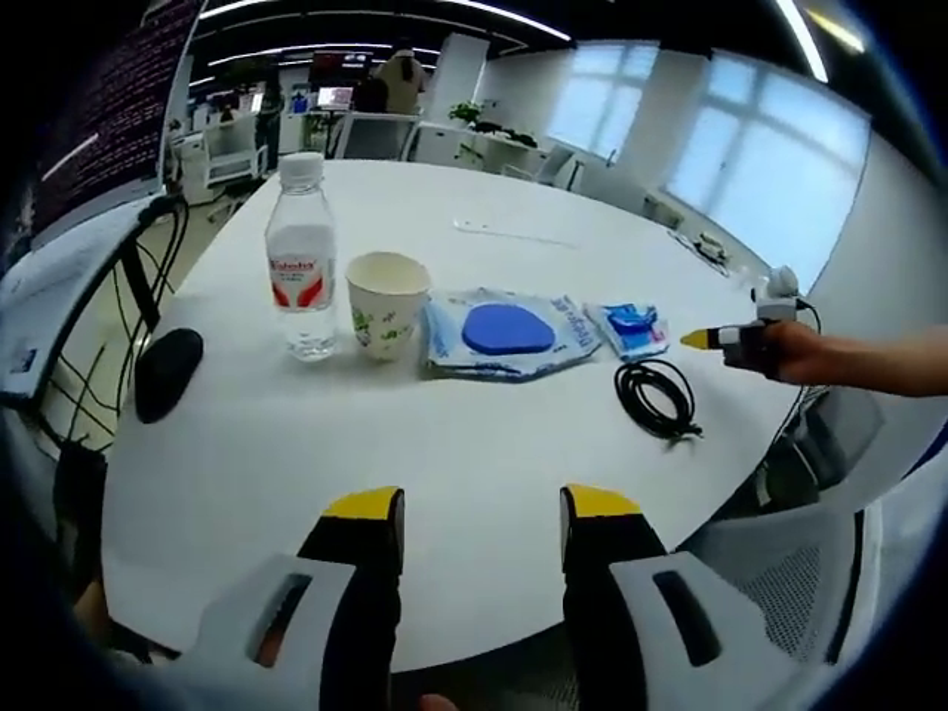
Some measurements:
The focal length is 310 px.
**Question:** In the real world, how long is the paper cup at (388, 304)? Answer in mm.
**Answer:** Approx. 96 mm.

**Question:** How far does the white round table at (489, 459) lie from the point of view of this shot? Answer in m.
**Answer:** Approx. 0.233 m.

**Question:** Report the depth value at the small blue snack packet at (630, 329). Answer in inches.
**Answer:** Approx. 15.8 in.

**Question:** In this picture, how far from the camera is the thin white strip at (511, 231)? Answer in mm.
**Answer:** Approx. 598 mm.

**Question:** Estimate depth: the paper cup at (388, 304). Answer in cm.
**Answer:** Approx. 22.5 cm.

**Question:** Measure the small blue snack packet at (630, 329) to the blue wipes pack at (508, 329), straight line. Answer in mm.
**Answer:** Approx. 189 mm.

